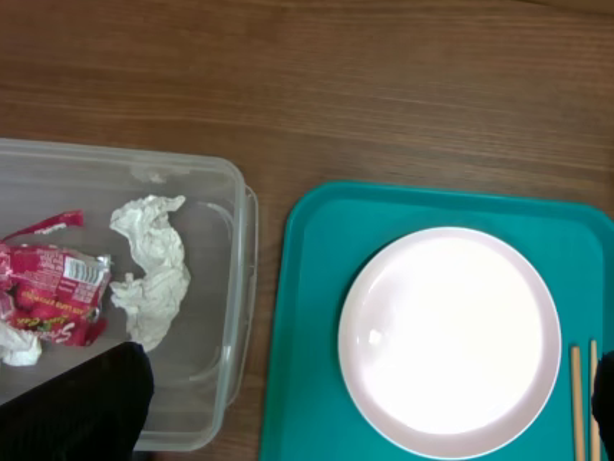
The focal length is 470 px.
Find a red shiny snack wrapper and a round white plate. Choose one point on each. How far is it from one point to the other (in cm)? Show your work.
Red shiny snack wrapper: at (39, 283), depth ≈ 36.4 cm
Round white plate: at (448, 329), depth ≈ 40.1 cm
Offset across the image ≈ 33.0 cm
Depth offset = 40.1 − 36.4 = 3.7 cm
Total distance = √(offset across the image² + depth offset²) = √(33.0² + 3.7²) = 33.2 cm
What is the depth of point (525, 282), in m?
0.402
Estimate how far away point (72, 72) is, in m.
0.418
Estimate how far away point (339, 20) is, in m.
0.444
